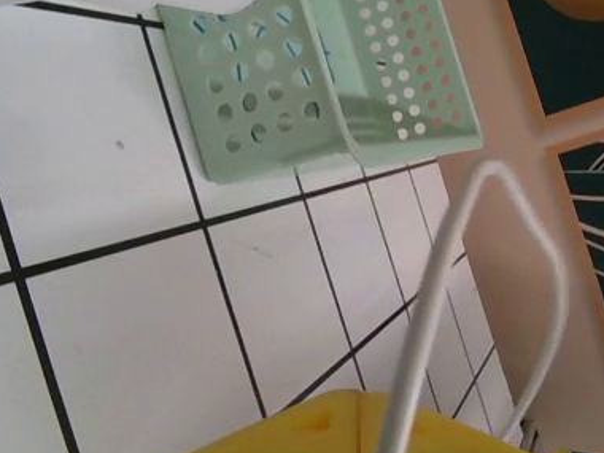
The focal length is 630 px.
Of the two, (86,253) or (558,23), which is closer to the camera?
(86,253)

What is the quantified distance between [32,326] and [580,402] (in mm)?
620

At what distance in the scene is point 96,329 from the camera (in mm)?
235

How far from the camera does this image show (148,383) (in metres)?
0.250

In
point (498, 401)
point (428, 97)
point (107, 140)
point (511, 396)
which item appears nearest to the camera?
point (107, 140)

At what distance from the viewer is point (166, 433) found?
25.1cm

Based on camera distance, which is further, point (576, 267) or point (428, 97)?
point (576, 267)

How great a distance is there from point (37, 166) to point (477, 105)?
0.535 metres

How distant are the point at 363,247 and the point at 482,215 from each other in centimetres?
29.1

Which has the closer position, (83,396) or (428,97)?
(83,396)

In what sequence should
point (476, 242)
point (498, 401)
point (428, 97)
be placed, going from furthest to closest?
point (476, 242), point (498, 401), point (428, 97)

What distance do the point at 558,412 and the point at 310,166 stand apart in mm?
531

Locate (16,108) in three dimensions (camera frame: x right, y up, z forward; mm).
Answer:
(-101, 42, 230)

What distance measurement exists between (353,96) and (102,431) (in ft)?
1.091

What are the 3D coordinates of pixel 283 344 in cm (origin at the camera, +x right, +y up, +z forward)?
(-0.9, -6.1, 33.1)

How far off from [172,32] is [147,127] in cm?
5.5

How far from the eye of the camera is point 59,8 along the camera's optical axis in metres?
0.257

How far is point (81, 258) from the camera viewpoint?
23.8 cm

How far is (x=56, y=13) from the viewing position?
25.5cm

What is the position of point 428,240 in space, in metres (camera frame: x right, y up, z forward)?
(0.113, -0.012, 0.557)

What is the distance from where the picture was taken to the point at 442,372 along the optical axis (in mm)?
505

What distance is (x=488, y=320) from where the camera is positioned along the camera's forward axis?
2.296 feet

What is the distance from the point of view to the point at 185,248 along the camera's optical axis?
28.6 centimetres
